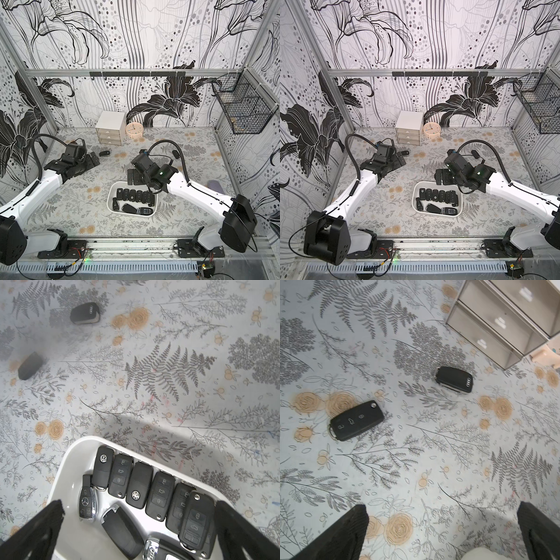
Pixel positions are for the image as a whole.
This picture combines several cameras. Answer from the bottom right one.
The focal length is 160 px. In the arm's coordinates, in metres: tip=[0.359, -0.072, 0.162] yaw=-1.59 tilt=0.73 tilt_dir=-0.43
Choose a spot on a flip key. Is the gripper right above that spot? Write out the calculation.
Flip key: pixel (356, 420)
Going straight down, the gripper lands at: (405, 475)
Offset right in the image: about -0.070 m
Offset up in the image: about 0.072 m
Image right, in the arm's axes = (cos(yaw), sin(yaw)) = (cos(-1.59), sin(-1.59)) = (-0.019, -1.000)
Image up, in the arm's axes = (-sin(yaw), cos(yaw)) = (1.000, -0.019)
Move = offset right * image right + offset up * image up = -0.070 * (-0.019, -1.000) + 0.072 * (1.000, -0.019) = (0.073, 0.069) m
Target = tip + move = (0.359, -0.072) + (0.073, 0.069) = (0.432, -0.003) m
Length of the move = sqrt(0.073^2 + 0.069^2) = 0.100 m
Lined up (within 0.02 m)? 0.100 >= 0.02, so no
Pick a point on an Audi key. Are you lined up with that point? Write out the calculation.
Audi key: pixel (455, 379)
Going straight down, the gripper lands at: (405, 475)
Offset right in the image: about 0.074 m
Offset up in the image: about 0.146 m
Image right, in the arm's axes = (cos(yaw), sin(yaw)) = (cos(-1.59), sin(-1.59)) = (-0.019, -1.000)
Image up, in the arm's axes = (-sin(yaw), cos(yaw)) = (1.000, -0.019)
Move = offset right * image right + offset up * image up = 0.074 * (-0.019, -1.000) + 0.146 * (1.000, -0.019) = (0.145, -0.077) m
Target = tip + move = (0.359, -0.072) + (0.145, -0.077) = (0.504, -0.149) m
Length of the move = sqrt(0.145^2 + (-0.077)^2) = 0.164 m
Lined up (within 0.02 m)? 0.164 >= 0.02, so no
